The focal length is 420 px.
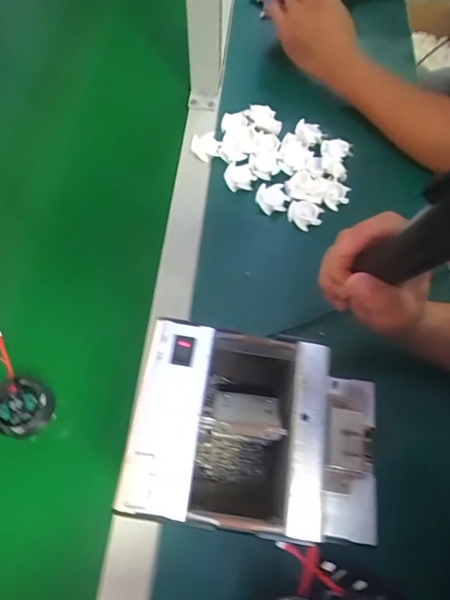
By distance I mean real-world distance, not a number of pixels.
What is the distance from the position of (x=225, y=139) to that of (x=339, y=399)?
370mm

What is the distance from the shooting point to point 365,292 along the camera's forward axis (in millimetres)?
300

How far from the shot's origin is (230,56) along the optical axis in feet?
2.368

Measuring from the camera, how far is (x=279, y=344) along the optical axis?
11.61 inches

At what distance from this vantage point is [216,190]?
1.710ft

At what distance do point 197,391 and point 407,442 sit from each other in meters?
0.264

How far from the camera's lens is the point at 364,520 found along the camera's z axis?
0.302 metres

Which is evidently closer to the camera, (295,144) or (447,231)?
(447,231)

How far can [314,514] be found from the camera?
24.4cm

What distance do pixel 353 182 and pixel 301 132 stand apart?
0.096 meters

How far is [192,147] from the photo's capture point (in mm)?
544

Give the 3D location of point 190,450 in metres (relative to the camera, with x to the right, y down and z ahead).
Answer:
(-0.021, 0.093, 0.258)

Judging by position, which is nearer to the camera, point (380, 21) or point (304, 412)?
point (304, 412)

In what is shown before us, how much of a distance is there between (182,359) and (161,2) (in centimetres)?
47.8

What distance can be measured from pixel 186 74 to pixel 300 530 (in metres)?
0.597

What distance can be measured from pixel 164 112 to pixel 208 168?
26.2cm

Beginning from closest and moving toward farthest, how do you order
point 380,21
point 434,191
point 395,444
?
point 434,191 < point 395,444 < point 380,21

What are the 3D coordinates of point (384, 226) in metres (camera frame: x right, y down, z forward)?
(0.114, -0.052, 0.296)

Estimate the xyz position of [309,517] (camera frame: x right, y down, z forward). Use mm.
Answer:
(49, 127, 243)

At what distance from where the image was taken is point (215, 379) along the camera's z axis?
349 millimetres

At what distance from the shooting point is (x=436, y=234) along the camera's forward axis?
0.786ft

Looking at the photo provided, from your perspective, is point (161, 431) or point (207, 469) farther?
point (207, 469)

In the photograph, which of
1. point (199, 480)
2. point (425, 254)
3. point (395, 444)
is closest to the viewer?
point (425, 254)
